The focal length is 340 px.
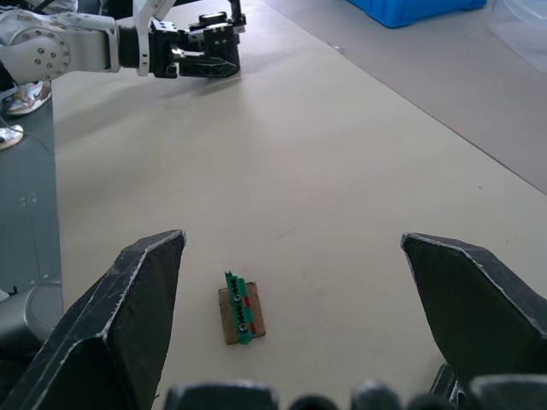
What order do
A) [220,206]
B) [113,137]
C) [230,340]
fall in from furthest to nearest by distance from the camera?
1. [113,137]
2. [220,206]
3. [230,340]

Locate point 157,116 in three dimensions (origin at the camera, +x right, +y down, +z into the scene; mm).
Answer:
(-135, -104, 397)

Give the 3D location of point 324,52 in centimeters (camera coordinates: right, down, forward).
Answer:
(7.5, -21.4, 47.1)

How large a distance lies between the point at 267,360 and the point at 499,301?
166 millimetres

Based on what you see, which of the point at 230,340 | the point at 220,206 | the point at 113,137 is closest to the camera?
the point at 230,340

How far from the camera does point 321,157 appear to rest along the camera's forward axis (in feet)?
1.05

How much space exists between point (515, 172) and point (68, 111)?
49.7 cm

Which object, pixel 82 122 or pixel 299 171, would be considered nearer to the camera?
pixel 299 171

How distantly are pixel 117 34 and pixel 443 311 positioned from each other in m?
0.41

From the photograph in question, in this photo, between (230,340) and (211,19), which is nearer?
(230,340)

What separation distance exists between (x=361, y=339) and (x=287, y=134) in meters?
0.22

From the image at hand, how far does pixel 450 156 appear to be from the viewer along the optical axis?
307 mm

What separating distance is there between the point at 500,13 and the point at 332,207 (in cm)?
41.6

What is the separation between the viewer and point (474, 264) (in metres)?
0.07

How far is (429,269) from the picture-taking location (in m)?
0.09

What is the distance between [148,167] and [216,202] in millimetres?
93

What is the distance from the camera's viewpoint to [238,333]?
204mm

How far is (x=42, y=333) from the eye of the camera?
0.33 metres

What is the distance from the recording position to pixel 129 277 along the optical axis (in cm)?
6.7

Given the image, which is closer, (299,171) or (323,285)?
(323,285)

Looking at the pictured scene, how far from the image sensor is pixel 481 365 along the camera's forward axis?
70 millimetres

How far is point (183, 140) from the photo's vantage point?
36.0 cm

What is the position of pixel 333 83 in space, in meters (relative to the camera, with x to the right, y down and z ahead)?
(0.078, -0.150, 0.414)
